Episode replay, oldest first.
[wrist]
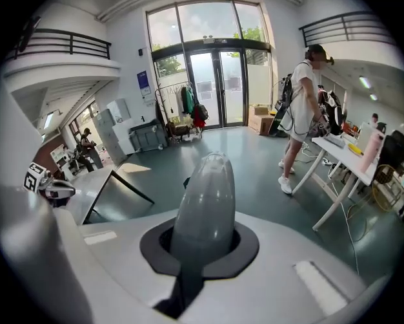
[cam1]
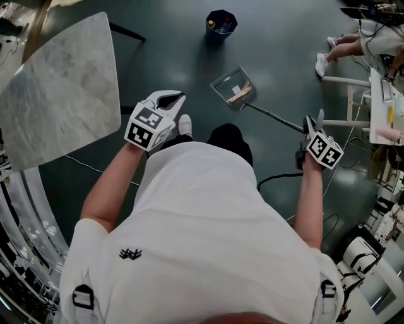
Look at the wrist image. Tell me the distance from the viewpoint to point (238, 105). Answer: 2.59 metres
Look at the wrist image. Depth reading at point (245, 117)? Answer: 2.78 metres
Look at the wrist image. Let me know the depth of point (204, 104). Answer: 2.62 metres
